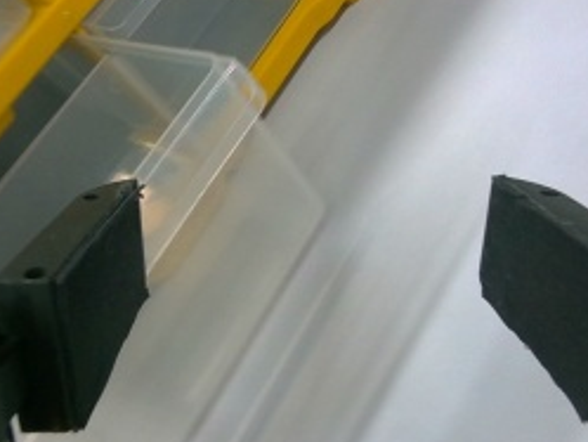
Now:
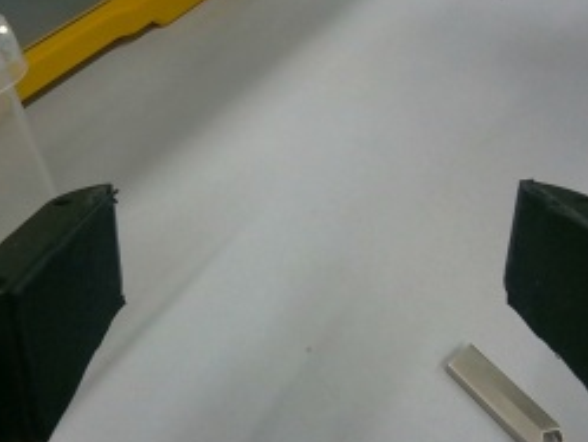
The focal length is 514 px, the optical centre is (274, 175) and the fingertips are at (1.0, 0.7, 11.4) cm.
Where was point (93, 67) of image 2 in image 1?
[306, 63]
